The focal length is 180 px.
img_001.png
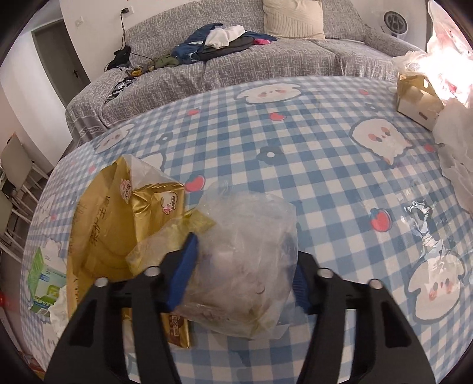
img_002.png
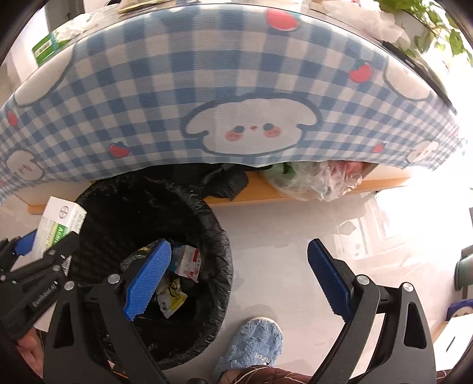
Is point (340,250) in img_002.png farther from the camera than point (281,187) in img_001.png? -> yep
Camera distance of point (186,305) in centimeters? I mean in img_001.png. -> about 8.5 cm
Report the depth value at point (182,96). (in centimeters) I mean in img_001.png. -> about 74.6 cm
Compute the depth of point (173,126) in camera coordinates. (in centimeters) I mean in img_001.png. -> about 27.0 cm
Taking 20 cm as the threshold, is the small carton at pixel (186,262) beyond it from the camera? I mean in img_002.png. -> yep
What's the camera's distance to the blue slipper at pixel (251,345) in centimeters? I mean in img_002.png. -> about 30.0 cm
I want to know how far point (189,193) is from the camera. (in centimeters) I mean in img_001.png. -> about 18.4 cm
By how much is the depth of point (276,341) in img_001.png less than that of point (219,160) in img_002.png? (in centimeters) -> 10.5 cm
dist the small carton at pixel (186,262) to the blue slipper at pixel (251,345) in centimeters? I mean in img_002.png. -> about 24.7 cm
